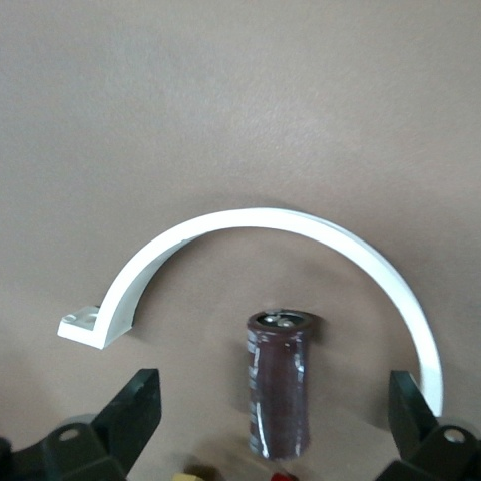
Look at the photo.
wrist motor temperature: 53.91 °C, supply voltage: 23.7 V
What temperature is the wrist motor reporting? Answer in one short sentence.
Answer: The wrist motor is reporting 53.91 °C.
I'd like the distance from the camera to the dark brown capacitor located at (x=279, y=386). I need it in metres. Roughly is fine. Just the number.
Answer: 0.17
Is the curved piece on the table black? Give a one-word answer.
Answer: No
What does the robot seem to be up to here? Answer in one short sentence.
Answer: It seems to be getting ready to pick up an object from the surface between its open jaws.
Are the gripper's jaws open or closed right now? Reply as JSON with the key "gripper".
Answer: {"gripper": "open"}
